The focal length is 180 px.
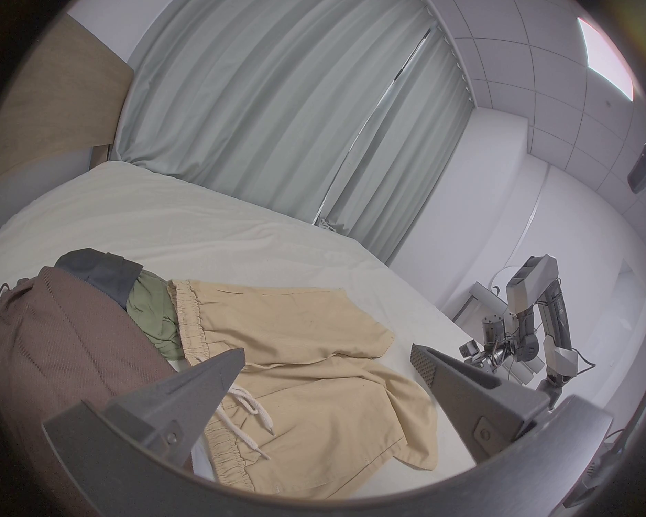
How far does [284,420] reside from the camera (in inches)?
6.86

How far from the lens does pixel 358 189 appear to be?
142.9cm

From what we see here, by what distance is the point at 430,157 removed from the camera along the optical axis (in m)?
1.61

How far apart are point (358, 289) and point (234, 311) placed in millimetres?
527

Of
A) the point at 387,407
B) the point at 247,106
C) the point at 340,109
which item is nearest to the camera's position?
the point at 387,407

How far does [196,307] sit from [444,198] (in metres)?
2.52

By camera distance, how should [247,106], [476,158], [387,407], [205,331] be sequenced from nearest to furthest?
[205,331] → [387,407] → [247,106] → [476,158]

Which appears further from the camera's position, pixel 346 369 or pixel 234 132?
pixel 234 132

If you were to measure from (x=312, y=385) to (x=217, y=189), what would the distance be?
1.11 metres

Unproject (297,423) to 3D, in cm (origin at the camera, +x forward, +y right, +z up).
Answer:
(17.9, -3.3, -21.7)

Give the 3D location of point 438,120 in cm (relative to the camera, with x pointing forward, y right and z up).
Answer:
(138.3, 122.4, 146.8)

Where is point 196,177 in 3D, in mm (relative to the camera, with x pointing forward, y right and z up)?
(837, -720, 465)

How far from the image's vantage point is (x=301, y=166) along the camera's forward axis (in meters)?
1.13

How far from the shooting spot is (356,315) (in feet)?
1.63

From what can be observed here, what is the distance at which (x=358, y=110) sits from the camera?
1.05 meters

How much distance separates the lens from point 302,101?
2.839 feet

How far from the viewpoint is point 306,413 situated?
0.649 ft

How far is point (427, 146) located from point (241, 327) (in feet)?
7.17

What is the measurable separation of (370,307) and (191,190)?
960 mm

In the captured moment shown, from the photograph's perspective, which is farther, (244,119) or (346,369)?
(244,119)

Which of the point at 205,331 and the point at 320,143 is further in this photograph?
the point at 320,143

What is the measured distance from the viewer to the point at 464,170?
5.659 ft

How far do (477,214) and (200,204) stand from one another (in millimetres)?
2572
